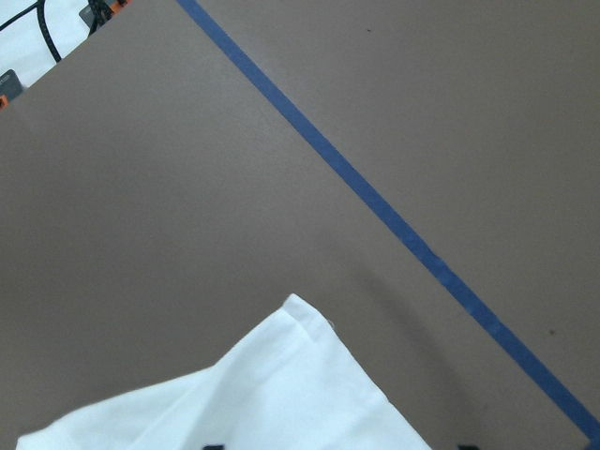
viewer distance to point <282, 388>: 0.239m
point <336, 172> to point <464, 82> straight line: 0.099m
point <262, 84> camera distance: 0.287m
point <90, 434> observed depth: 0.249m
point <397, 232> z distance from camera: 0.258m
